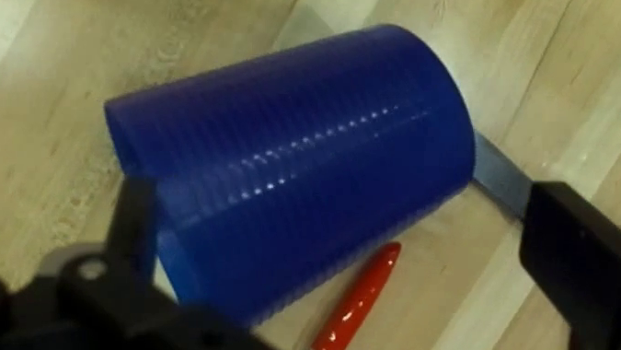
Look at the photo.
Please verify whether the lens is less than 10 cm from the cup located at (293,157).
no
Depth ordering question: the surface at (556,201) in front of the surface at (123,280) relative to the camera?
no
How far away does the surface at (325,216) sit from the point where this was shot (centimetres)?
17.8 cm
